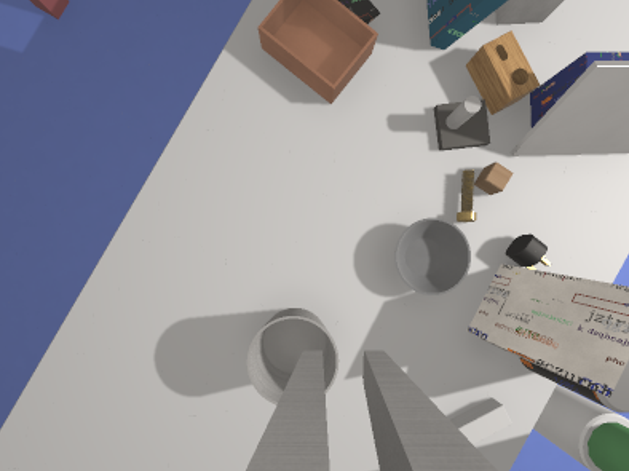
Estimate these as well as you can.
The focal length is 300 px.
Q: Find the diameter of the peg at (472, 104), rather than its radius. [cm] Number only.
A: 2.2
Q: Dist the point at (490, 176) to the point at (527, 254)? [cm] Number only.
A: 11.6
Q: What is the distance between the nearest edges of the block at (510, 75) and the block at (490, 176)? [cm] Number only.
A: 7.7
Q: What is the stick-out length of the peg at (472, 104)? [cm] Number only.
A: 4.8
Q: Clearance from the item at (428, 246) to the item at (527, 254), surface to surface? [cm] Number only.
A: 6.7
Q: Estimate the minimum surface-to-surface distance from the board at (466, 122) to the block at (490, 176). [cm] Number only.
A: 3.1
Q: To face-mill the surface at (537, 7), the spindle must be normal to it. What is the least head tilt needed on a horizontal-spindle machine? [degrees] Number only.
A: 0
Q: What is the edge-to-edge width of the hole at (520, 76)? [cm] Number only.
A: 2.2
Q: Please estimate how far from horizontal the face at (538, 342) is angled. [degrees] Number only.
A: 72
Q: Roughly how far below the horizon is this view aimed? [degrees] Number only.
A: 85
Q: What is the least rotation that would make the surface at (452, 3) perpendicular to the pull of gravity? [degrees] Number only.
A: 66
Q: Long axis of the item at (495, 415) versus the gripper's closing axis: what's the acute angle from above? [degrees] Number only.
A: 26
